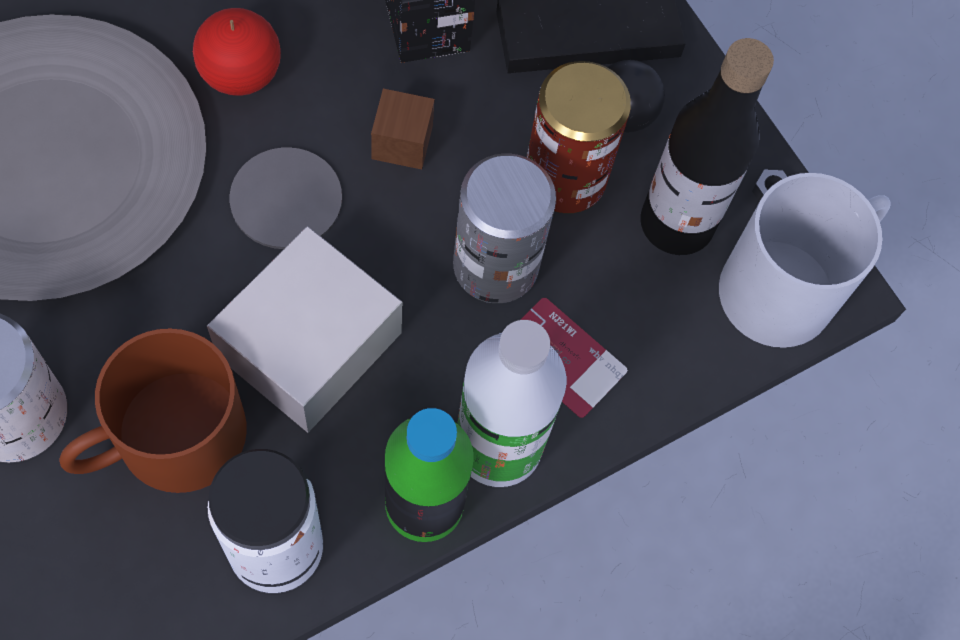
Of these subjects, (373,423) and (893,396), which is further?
(893,396)

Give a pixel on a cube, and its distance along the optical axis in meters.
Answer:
(402, 128), 1.043 meters

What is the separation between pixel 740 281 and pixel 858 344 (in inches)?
31.01

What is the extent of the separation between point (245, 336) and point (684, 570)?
820 mm

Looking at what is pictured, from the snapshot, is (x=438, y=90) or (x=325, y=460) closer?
(x=325, y=460)

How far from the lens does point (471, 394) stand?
855mm

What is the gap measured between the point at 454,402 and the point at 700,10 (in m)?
1.078

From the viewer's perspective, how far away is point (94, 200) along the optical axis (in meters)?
1.044

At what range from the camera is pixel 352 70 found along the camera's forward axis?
110.7 cm

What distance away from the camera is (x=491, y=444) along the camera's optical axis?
2.936 feet

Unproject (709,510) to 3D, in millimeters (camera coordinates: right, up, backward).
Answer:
(275, -228, -1633)

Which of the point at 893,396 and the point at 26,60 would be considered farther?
the point at 893,396

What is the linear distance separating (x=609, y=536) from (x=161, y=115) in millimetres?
796

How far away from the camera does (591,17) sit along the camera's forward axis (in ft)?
3.663

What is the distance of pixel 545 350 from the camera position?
0.806 metres

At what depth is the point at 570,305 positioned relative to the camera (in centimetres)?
104.1

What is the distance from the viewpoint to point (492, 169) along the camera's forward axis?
943 mm

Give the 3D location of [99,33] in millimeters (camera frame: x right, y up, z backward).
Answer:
(-304, 229, -1089)

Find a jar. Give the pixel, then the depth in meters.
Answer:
(266, 520), 0.822 meters
